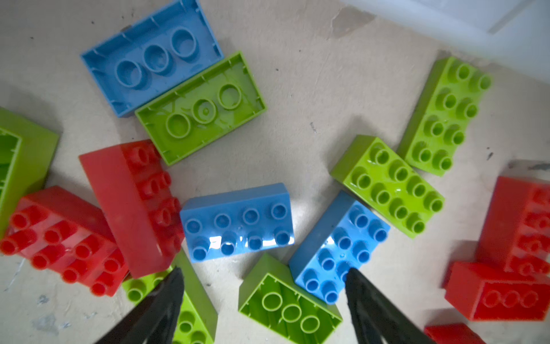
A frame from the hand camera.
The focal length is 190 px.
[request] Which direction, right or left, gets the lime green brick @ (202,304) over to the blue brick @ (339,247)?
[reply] right
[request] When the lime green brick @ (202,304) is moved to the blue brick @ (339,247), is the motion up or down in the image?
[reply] up
